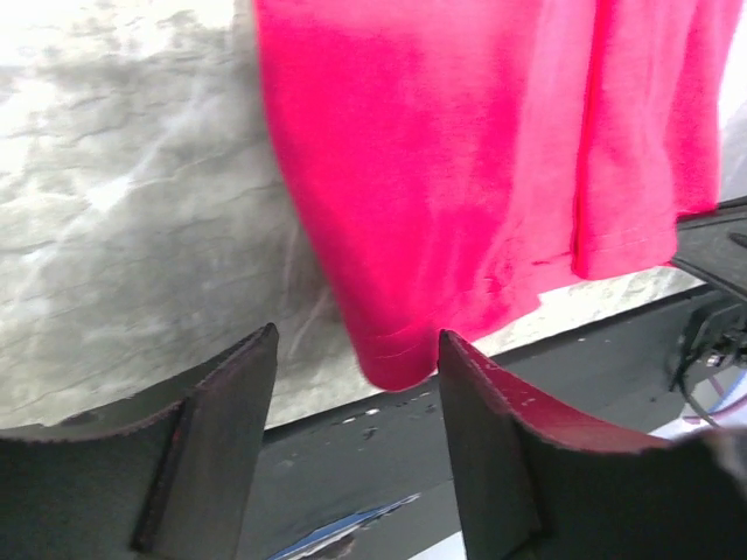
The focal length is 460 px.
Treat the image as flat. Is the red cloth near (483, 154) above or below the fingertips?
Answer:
above
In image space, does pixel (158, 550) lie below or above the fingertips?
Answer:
below
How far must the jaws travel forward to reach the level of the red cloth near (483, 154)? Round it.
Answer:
~5 centimetres
